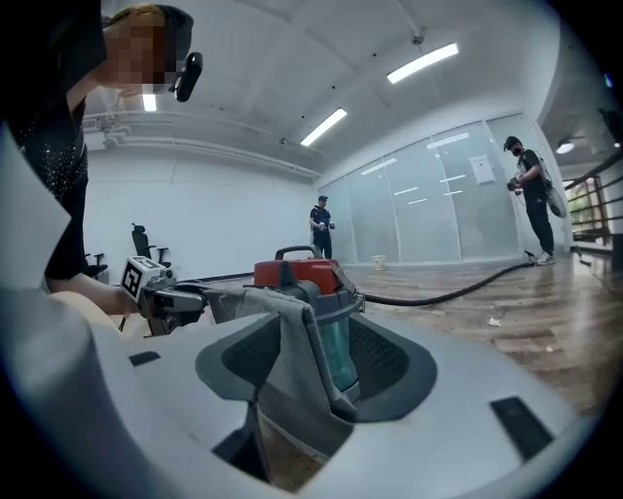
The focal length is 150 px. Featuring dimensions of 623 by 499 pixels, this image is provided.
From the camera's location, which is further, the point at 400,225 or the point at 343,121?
the point at 343,121

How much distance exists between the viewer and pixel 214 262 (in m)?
2.842

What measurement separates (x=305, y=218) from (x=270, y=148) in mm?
2280

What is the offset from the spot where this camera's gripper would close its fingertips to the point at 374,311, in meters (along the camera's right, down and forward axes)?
(0.451, 0.425, 0.865)

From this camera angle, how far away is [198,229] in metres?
2.664

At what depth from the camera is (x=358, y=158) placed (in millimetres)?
3337

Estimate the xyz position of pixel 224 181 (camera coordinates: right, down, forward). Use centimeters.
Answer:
(-212.4, -152.9, 304.0)

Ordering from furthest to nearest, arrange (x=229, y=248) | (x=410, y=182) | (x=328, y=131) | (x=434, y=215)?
(x=328, y=131) → (x=229, y=248) → (x=410, y=182) → (x=434, y=215)

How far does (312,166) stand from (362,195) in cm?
219.1

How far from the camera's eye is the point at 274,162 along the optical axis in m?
3.383

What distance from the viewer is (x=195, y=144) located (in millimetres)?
2164

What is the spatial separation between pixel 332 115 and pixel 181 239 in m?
3.857

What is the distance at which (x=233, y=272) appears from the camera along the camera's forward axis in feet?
10.070

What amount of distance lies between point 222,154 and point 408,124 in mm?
4116

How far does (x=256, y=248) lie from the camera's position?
3.452 meters

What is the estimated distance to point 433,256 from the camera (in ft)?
7.403

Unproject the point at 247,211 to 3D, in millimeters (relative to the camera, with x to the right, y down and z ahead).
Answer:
(-1604, -826, 3376)

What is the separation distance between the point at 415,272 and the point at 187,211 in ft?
14.545

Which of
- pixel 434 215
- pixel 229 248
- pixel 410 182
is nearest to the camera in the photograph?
pixel 434 215

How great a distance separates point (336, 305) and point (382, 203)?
10.633ft

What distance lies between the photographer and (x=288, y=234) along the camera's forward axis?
4010 mm

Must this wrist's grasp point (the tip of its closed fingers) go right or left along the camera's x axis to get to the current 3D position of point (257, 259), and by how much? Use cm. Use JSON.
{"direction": "left", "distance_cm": 135.5}

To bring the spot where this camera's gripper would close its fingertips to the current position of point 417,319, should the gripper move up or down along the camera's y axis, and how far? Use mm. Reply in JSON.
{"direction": "down", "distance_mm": 392}

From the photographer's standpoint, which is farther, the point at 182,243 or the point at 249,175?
the point at 249,175

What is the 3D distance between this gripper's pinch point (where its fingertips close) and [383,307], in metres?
1.130

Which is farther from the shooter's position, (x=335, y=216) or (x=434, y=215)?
(x=335, y=216)

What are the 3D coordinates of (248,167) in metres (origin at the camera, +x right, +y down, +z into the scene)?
(-1.706, -2.077, 3.435)
